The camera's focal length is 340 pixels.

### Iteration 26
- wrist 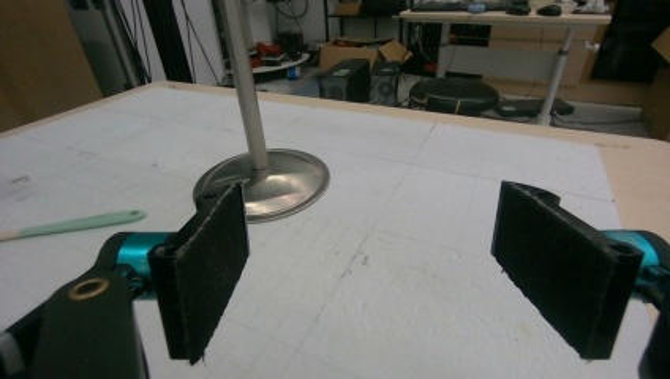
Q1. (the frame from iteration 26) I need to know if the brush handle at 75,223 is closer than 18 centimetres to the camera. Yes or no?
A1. no


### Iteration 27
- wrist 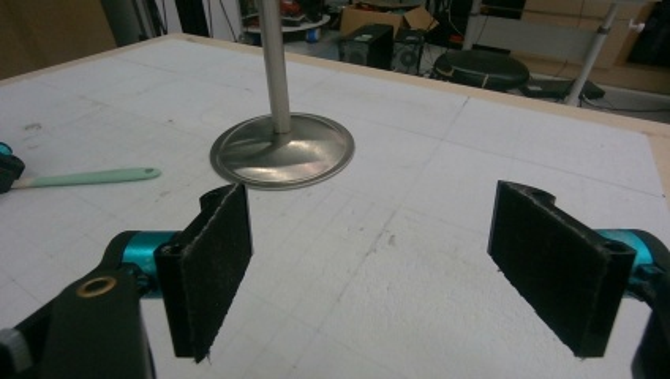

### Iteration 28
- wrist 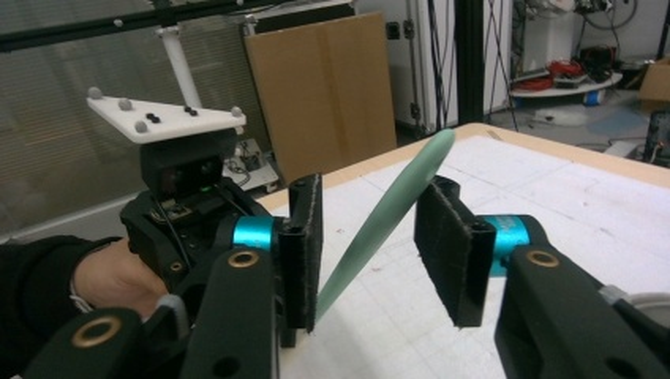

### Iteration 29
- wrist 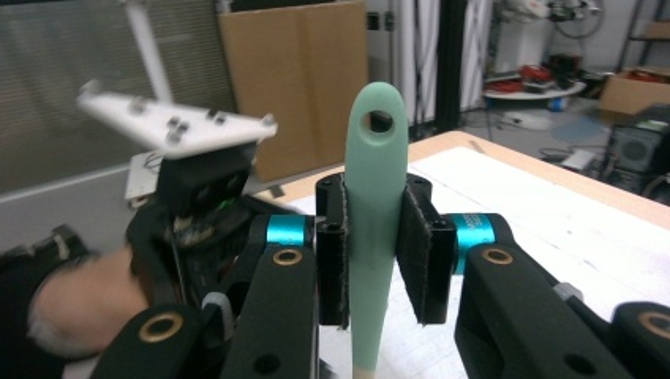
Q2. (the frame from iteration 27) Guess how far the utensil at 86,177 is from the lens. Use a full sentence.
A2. The photo places the utensil at 86,177 at a depth of 31.2 centimetres.


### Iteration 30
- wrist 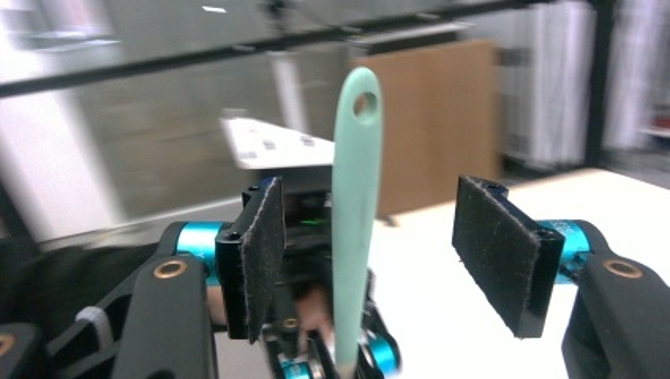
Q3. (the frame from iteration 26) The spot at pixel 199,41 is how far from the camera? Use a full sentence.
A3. The camera depth at the spot at pixel 199,41 is 238.6 centimetres.

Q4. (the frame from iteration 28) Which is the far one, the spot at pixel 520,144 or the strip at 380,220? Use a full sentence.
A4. Looking at the spot at pixel 520,144 and the strip at 380,220, the one further back is the spot at pixel 520,144.

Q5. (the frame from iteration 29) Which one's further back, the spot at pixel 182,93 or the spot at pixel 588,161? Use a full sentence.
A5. Of the spot at pixel 182,93 and the spot at pixel 588,161, the one farther from the camera is the spot at pixel 182,93.

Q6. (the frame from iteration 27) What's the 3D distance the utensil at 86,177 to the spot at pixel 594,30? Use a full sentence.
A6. Measured point to point, the utensil at 86,177 and the spot at pixel 594,30 are 205.2 centimetres apart.

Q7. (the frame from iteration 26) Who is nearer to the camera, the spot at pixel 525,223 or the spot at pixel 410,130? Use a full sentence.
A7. From the camera's viewpoint, the closer of the spot at pixel 525,223 and the spot at pixel 410,130 is the spot at pixel 525,223.

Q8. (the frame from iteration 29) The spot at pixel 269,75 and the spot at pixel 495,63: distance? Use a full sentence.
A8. distance from the spot at pixel 269,75 to the spot at pixel 495,63 is roughly 211.0 centimetres

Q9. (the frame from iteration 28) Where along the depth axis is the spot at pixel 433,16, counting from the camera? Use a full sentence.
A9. The photo places the spot at pixel 433,16 at a depth of 126.2 centimetres.

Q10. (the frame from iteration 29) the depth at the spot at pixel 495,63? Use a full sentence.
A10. The spot at pixel 495,63 lies at roughly 289.9 centimetres from the camera.

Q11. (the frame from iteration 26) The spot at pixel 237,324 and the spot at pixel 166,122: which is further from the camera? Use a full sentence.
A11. When the spot at pixel 237,324 and the spot at pixel 166,122 are compared by camera distance, the farther is the spot at pixel 166,122.

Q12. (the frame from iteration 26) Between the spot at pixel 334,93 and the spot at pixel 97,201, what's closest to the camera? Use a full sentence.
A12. Measured from the camera, the closer of the spot at pixel 334,93 and the spot at pixel 97,201 is the spot at pixel 97,201.

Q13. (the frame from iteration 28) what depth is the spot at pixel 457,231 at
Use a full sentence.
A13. From the lens, the spot at pixel 457,231 is about 7.7 centimetres away.

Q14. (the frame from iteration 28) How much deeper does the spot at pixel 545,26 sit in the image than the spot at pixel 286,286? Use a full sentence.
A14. The spot at pixel 545,26 is more remote from the camera than the spot at pixel 286,286 by 251.0 centimetres.

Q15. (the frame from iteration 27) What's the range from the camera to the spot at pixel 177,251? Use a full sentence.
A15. The distance between the lens and the spot at pixel 177,251 is 6.6 centimetres.

